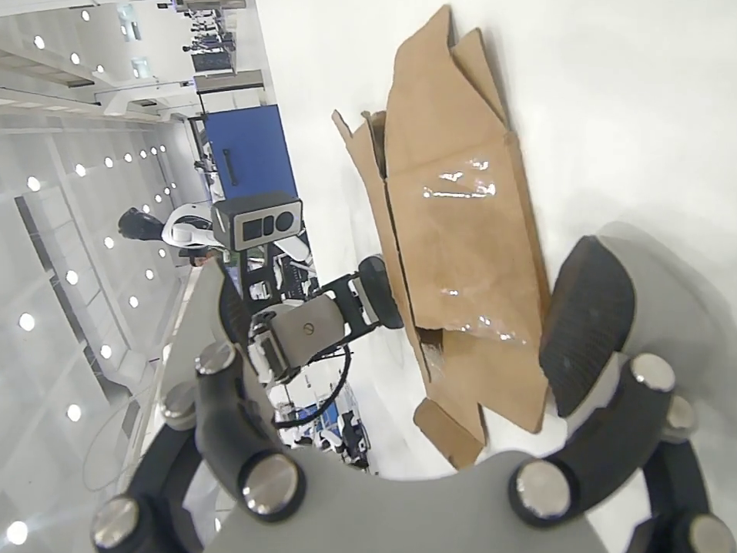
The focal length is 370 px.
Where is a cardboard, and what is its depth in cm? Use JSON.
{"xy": [437, 161], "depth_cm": 16.3}
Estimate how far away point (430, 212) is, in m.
0.17
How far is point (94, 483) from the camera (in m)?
4.36
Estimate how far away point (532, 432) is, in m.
0.16
